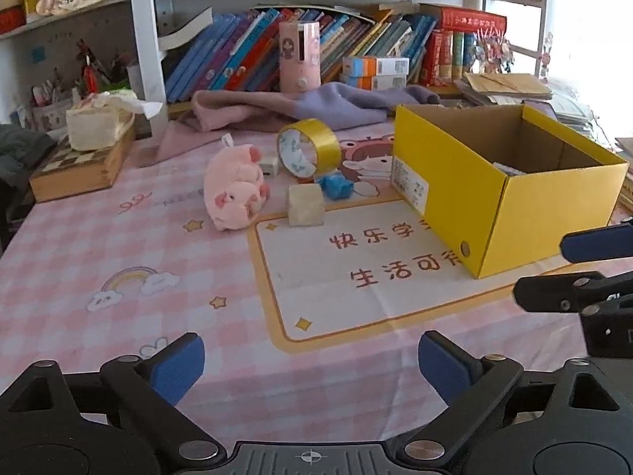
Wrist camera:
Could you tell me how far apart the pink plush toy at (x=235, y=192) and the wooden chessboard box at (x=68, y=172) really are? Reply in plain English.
Measured point to point, the pink plush toy at (x=235, y=192) and the wooden chessboard box at (x=68, y=172) are 12.5 inches apart.
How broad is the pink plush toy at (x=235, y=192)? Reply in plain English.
For the pink plush toy at (x=235, y=192), the width is 3.1 inches.
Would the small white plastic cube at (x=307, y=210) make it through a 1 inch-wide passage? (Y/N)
N
